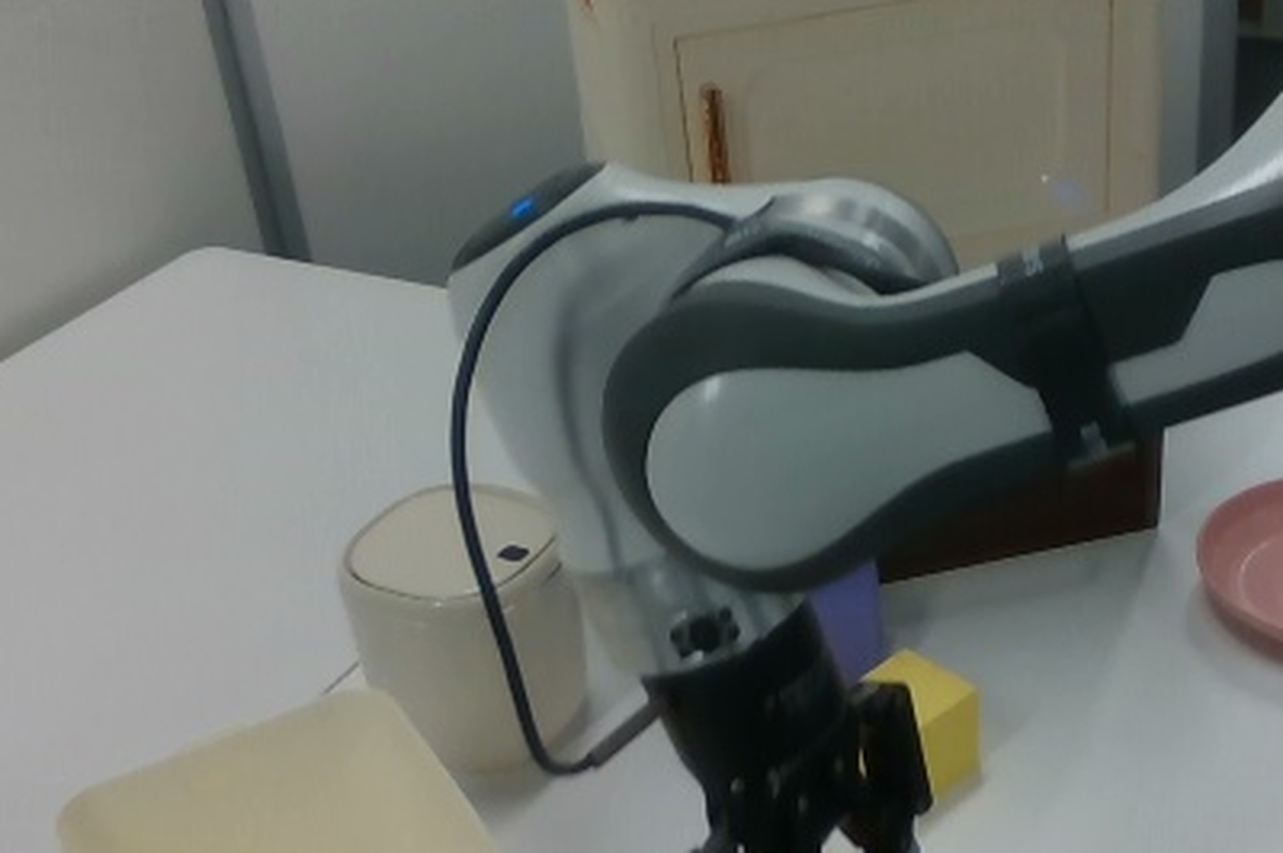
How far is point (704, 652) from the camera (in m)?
0.73
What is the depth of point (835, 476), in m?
0.59
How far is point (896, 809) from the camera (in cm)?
83.3
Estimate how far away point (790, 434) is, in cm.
58.0
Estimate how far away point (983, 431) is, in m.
0.58
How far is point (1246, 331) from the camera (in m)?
0.56
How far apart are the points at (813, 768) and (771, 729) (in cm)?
5.1
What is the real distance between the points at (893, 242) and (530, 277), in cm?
12.5
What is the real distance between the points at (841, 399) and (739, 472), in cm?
3.8
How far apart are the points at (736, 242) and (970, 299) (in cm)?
11.1
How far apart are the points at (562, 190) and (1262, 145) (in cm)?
24.1
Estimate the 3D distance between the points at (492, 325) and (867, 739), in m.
0.26
